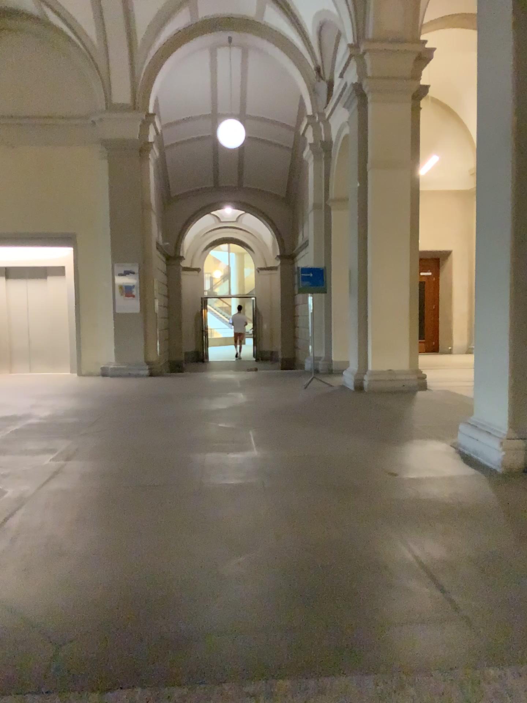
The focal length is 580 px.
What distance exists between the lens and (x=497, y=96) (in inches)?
158

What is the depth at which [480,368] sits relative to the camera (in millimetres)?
4375

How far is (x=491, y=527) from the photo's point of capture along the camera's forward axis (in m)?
2.92

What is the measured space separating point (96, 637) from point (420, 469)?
2.59 meters

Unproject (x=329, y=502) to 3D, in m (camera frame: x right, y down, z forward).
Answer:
(0.37, 0.87, 3.33)

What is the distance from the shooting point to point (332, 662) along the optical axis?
1.82m

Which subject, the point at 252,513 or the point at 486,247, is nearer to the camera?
the point at 252,513

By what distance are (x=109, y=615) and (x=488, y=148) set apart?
3791 mm

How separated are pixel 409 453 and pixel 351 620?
2.51 metres

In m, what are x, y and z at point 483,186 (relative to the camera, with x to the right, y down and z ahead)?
(1.58, -1.17, 4.20)

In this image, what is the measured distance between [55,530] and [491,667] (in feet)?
6.97

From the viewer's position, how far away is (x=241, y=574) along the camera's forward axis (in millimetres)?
2434

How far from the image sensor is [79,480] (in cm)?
381

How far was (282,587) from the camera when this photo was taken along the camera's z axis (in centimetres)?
231

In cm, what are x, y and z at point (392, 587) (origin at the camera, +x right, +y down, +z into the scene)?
(50, 94, 229)

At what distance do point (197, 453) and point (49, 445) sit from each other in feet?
4.15

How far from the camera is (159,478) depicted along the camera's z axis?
3.86 m

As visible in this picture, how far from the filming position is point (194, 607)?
217cm

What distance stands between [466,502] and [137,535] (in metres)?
1.82
